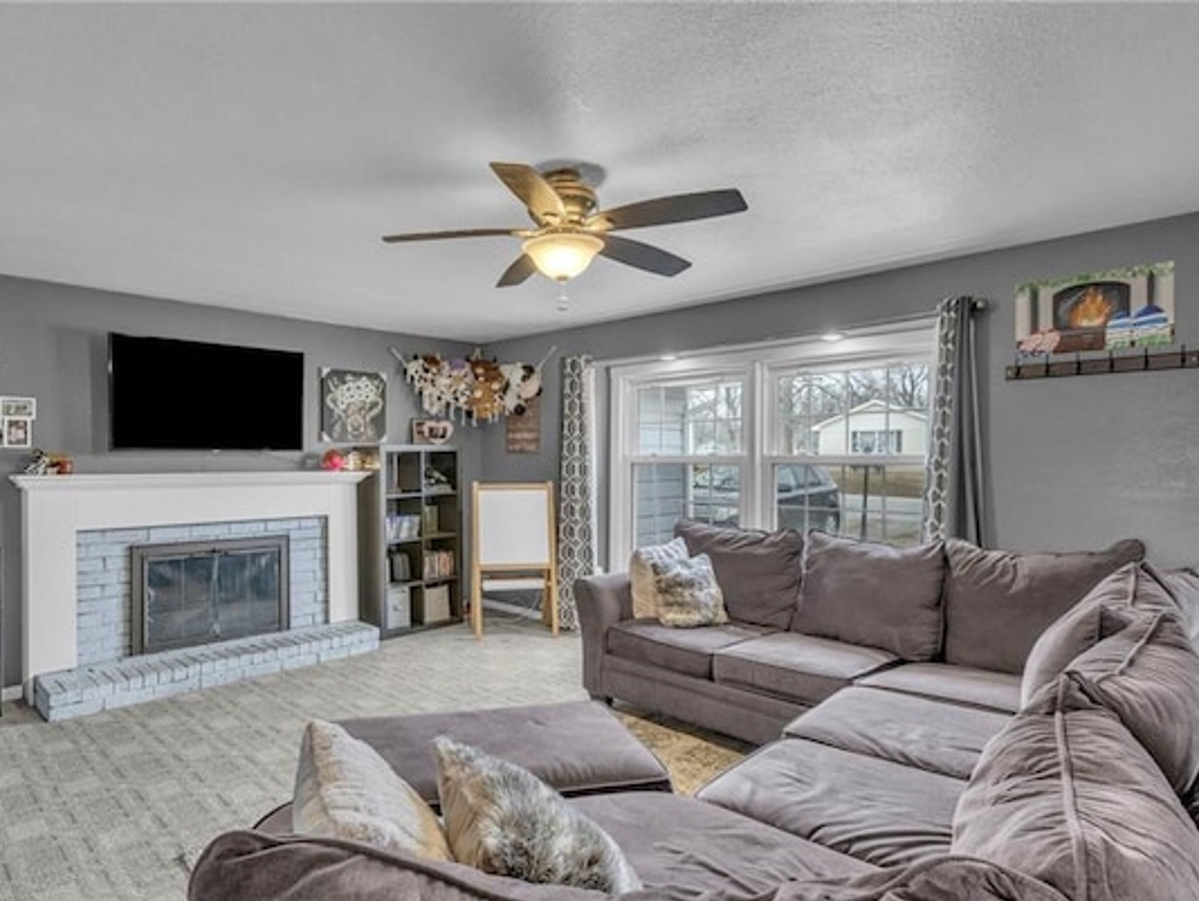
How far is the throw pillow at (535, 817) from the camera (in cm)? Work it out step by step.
Edges: (440, 805), (641, 883)
Physical span ≈ 34.2 cm
Apparent span = √((641 - 440)² + (883 - 805)²) = 216 px
Focal length ≈ 750 px
Depth = focal length · physical span / apparent span = 750 · 34.2 / 216 = 118.8 cm
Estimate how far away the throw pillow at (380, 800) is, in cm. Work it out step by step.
Edges: (290, 821), (450, 850)
Physical span ≈ 25.7 cm
Apparent span = √((450 - 290)² + (850 - 821)²) = 163 px
Depth = focal length · physical span / apparent span = 750 · 25.7 / 163 = 118.3 cm
